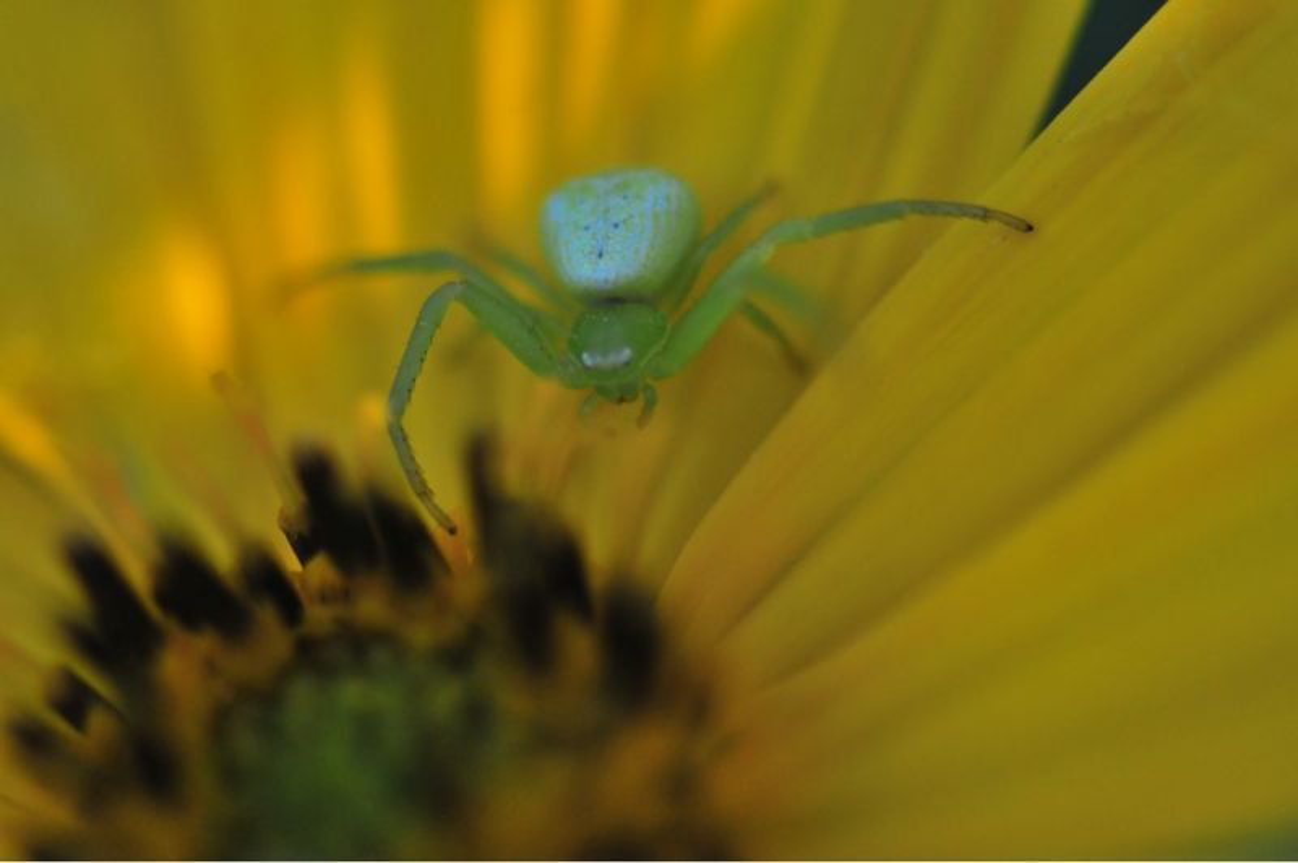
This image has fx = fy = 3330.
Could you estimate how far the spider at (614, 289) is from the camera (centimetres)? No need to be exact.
7 centimeters.
